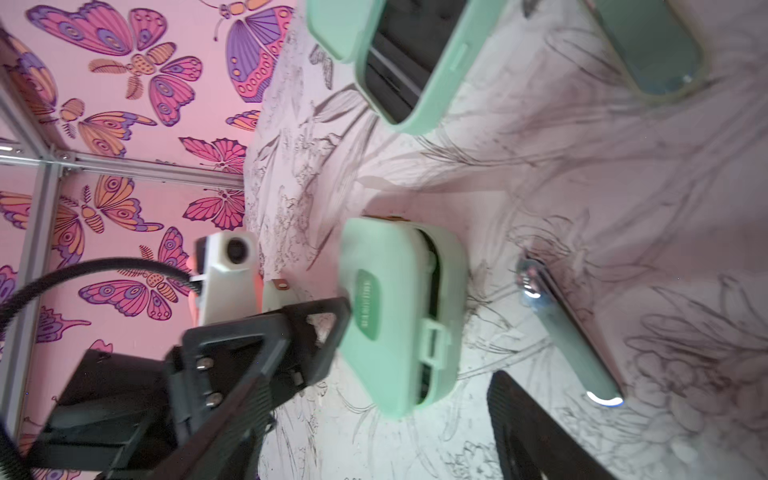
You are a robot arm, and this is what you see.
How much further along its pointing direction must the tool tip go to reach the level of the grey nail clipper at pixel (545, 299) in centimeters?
2.9 cm
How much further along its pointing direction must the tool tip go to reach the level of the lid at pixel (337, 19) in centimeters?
24.2 cm
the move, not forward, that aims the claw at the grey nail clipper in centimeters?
right: 7.0 cm; up: 1.4 cm
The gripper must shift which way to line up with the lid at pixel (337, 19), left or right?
left
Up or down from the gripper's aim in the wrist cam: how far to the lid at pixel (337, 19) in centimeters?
up: 14.3 cm
